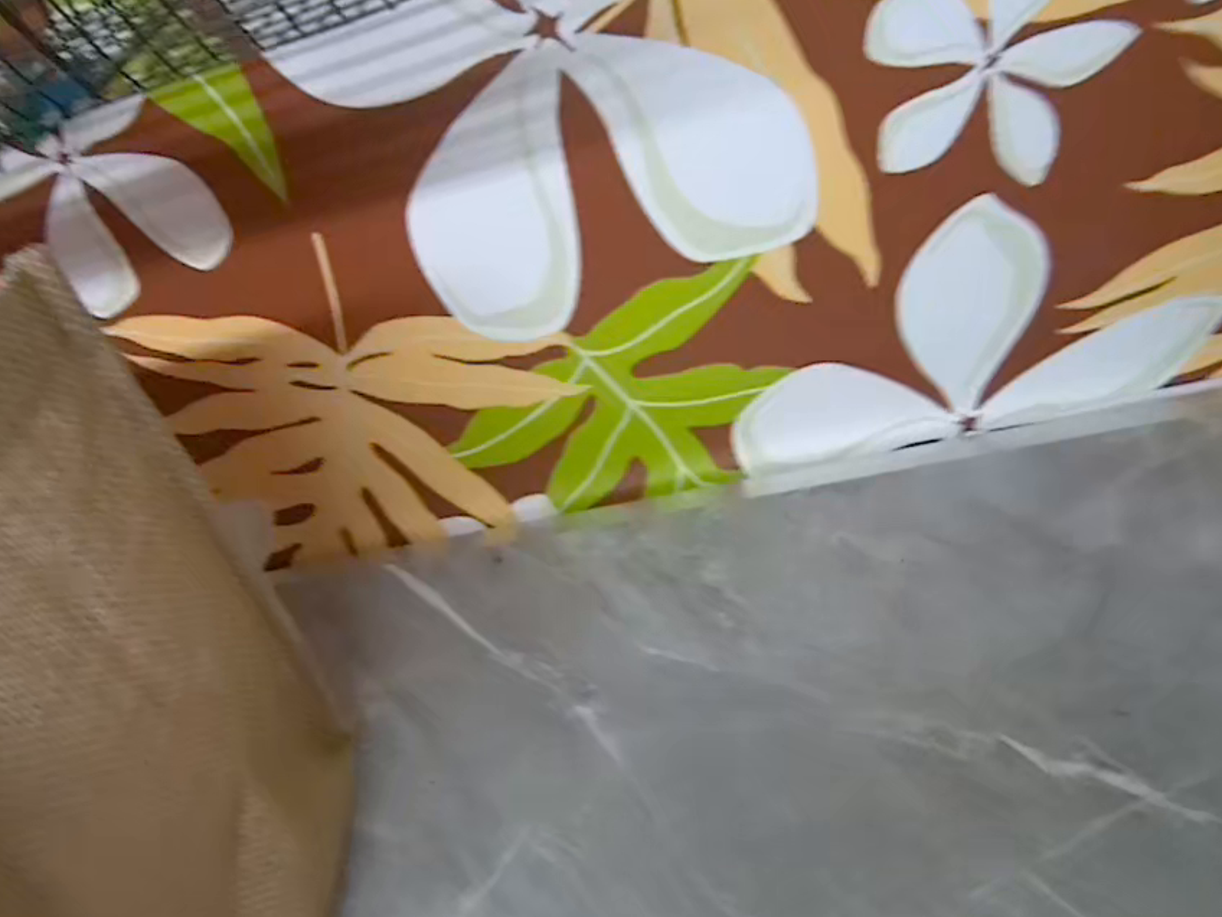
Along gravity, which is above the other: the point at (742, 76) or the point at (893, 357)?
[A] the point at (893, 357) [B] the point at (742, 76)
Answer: B
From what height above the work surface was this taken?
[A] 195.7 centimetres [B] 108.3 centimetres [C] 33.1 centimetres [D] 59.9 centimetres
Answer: C
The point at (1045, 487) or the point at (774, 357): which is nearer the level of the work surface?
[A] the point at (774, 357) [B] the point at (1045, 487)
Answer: B
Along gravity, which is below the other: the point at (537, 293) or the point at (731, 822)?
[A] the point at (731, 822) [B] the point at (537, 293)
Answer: A
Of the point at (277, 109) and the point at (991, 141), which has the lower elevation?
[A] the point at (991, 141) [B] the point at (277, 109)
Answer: A
